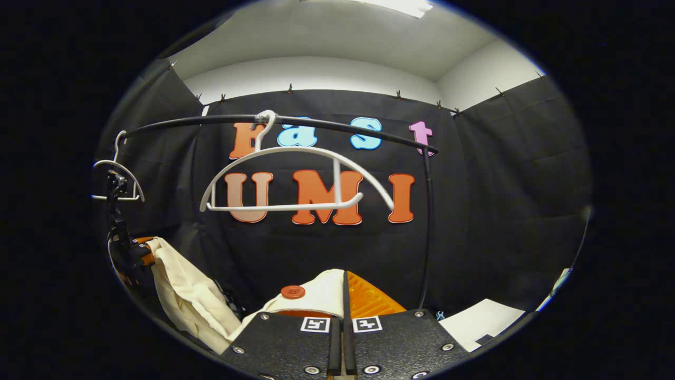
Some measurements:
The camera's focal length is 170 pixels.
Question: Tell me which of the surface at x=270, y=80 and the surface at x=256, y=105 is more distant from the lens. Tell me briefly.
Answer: The surface at x=270, y=80 is further away.

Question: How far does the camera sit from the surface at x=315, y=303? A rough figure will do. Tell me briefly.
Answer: Estimated at 9 cm.

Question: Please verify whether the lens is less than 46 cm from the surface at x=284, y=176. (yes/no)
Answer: No

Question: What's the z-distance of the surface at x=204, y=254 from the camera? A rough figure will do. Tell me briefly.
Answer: It's roughly 77 cm from the lens.

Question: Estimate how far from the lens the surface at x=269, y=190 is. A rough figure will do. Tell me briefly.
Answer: It's about 91 cm away.

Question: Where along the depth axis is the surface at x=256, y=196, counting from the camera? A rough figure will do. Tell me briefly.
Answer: The surface at x=256, y=196 sits about 90 cm away.

